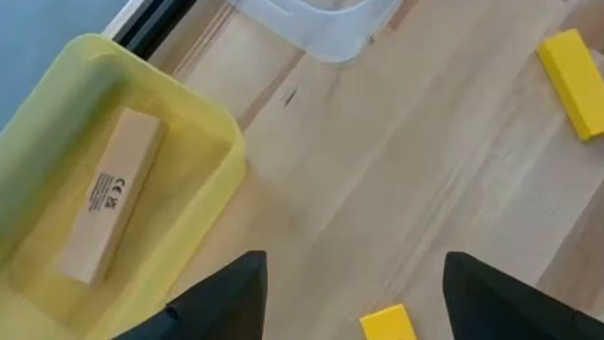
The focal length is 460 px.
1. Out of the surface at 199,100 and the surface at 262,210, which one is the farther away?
The surface at 262,210
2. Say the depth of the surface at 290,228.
31.1 cm
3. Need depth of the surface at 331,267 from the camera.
30.1 cm
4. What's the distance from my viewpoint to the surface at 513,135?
31.1 cm
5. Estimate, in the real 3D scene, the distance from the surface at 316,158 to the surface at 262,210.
5.2 cm
